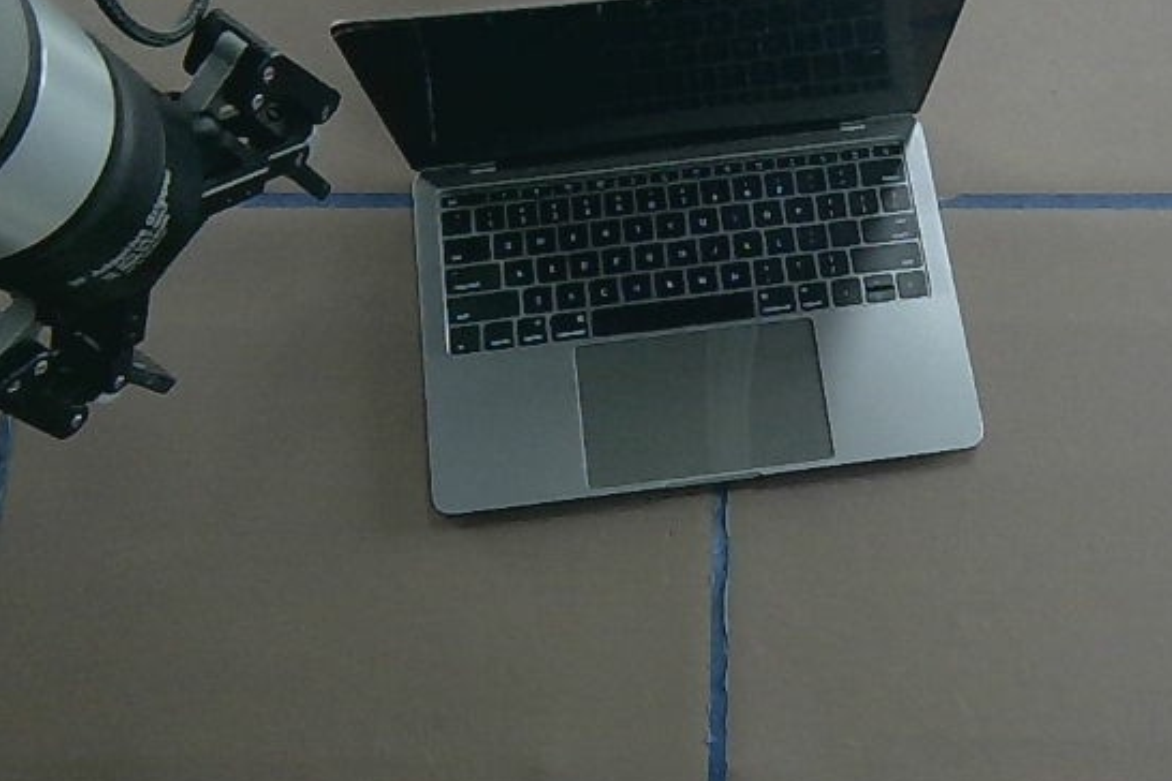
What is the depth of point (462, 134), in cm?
89.3
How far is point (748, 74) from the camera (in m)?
0.900
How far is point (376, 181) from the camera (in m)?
0.900
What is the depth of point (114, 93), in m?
0.414
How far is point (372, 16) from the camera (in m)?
0.921
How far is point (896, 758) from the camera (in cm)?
78.5
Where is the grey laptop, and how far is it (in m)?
(550, 151), 0.895 m
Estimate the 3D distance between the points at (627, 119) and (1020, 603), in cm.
36.4
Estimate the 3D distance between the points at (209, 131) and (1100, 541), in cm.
53.0
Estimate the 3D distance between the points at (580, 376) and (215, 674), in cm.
25.0
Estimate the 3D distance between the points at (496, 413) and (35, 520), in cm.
25.7
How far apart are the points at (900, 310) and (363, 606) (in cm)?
33.9
